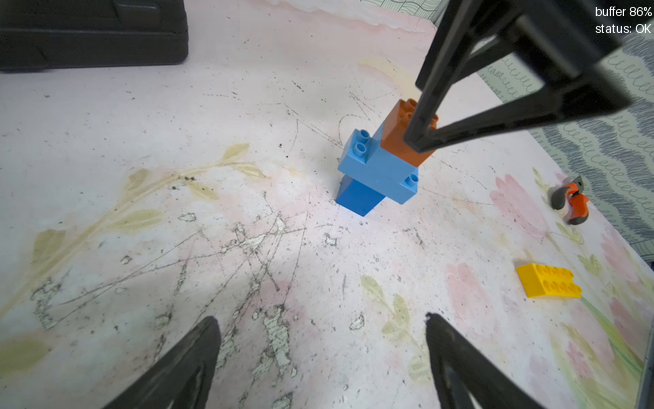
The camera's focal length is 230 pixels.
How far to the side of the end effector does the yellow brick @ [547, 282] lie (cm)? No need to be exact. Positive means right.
+24
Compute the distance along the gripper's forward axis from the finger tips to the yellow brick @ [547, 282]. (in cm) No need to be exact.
12
